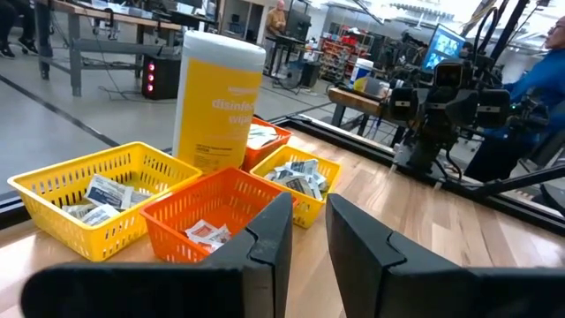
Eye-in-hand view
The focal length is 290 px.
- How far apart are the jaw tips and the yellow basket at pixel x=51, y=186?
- 32.0 centimeters.
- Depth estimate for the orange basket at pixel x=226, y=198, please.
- 39.9 centimeters.
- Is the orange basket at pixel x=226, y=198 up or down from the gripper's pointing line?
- Down.
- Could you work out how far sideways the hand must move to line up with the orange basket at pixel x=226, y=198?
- Left: 9.2 centimeters.
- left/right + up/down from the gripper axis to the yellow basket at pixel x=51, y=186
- Left: 25.7 centimeters; down: 7.2 centimeters.
